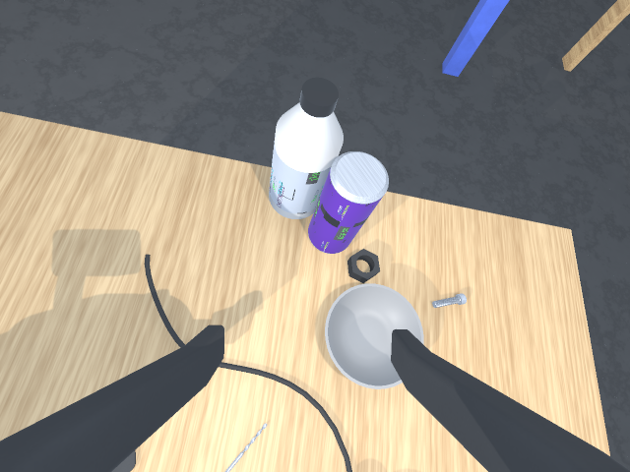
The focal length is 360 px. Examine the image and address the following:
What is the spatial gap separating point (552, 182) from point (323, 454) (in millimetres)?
1507

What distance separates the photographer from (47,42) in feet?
4.260

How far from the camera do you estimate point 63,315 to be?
35.5 centimetres

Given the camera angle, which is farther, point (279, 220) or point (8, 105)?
point (8, 105)

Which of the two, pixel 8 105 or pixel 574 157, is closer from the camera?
pixel 8 105

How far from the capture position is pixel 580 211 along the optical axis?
1.414 m

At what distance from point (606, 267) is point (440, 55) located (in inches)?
43.03

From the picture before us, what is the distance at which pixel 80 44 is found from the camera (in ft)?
4.327

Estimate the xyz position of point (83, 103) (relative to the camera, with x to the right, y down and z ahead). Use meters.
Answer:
(-0.780, -0.445, 1.228)

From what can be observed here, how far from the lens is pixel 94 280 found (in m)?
0.372

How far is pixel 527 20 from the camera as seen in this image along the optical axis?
72.57 inches

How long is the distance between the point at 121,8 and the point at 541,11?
200.9cm

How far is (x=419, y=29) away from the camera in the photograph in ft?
5.485

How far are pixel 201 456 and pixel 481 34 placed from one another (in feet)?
5.345

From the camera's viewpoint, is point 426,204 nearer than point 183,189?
No

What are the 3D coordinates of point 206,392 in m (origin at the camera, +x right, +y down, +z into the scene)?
(-0.104, 0.151, 0.350)

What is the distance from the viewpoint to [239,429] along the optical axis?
1.125ft
